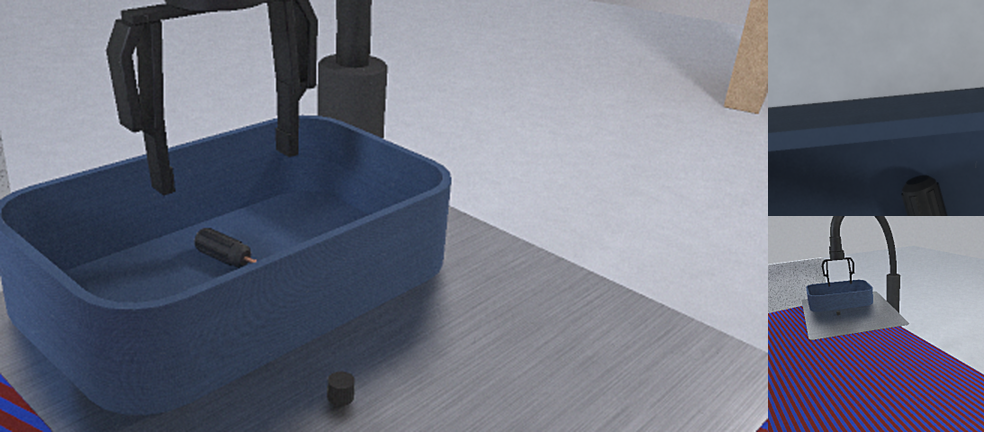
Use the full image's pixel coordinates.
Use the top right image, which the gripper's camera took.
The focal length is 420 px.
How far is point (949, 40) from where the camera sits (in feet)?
2.937

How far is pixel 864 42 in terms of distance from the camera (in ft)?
3.017

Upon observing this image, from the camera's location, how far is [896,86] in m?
0.925

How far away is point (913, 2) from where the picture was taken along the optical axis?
0.893 m

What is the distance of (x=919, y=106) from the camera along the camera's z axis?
179 mm

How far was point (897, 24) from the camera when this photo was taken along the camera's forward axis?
2.968ft

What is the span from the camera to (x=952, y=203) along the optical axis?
227mm
